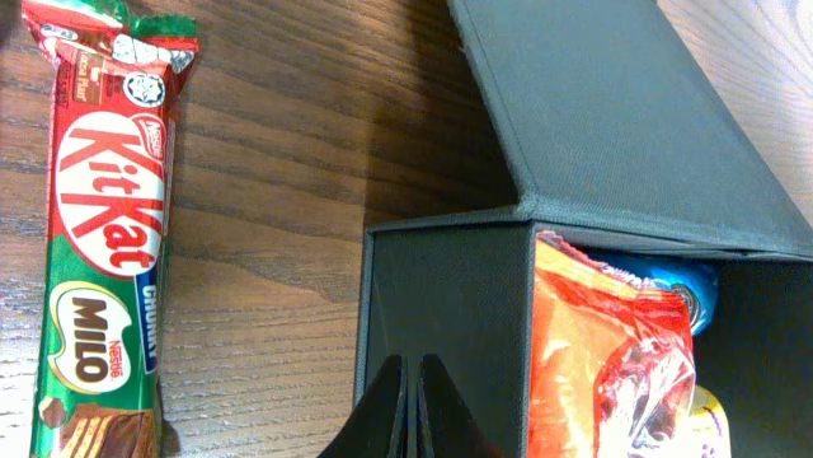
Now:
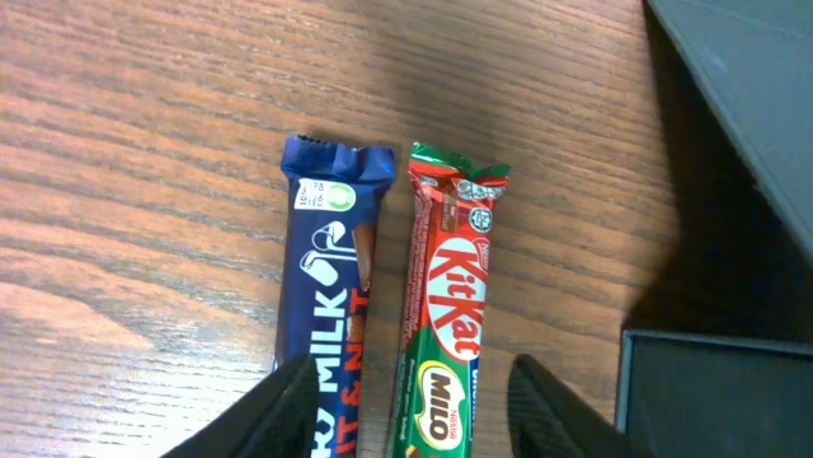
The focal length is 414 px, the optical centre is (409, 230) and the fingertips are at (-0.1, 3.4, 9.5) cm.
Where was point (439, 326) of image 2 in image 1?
[81, 234]
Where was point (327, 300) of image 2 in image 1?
out of view
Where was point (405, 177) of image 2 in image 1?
[22, 24]
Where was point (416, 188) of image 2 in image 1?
[37, 41]
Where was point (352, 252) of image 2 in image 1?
out of view
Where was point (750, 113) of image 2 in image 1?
out of view
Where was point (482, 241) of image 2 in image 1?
[147, 118]
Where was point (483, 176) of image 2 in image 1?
[150, 31]
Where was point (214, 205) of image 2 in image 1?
out of view
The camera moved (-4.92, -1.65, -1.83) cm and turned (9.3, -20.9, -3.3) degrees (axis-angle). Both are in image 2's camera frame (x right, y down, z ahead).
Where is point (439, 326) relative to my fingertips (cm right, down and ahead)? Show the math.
Same point in image 1: (81, 234)
Lens distortion: small
With the camera's turn undone = (81, 234) rotated by (-9.3, 20.9, 3.3) degrees = (275, 284)
Shift in x = 275 - 439 = -164 px
Pixels from centre = 275 - 409 = -134 px
Depth = (focal length · move right - pixels from centre · move ahead) / shift = (414 · (-4.92) - (-134) · (-1.83)) / (-164) = (-2036.88 - 245.22) / (-164) = -2282.1 / (-164) = 13.9 cm
Right of the camera = (x - centre x) · depth / focal length = (439 - 409) · 13.9 / 414 = 1.0 cm
Down from the camera = (y - centre y) · depth / focal length = (326 - 230) · 13.9 / 414 = 3.2 cm
From the fingertips = (right, down, depth) - fingertips = (1.0, 3.2, 13.9) - (-0.1, 3.4, 9.5) = (1.1, -0.2, 4.4) cm
Between the fingers? no
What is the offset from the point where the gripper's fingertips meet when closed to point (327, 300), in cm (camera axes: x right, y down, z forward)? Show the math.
Same point in image 1: out of view, so can't triangulate
Estimated depth ≈ 13.1 cm
Right of the camera = (x - centre x) · depth / focal length = (327 - 409) · 13.1 / 414 = -2.6 cm
Down from the camera = (y - centre y) · depth / focal length = (300 - 230) · 13.1 / 414 = 2.2 cm
From the fingertips = (right, down, depth) - fingertips = (-2.6, 2.2, 13.1) - (-0.1, 3.4, 9.5) = (-2.5, -1.2, 3.6) cm
Between the fingers? no
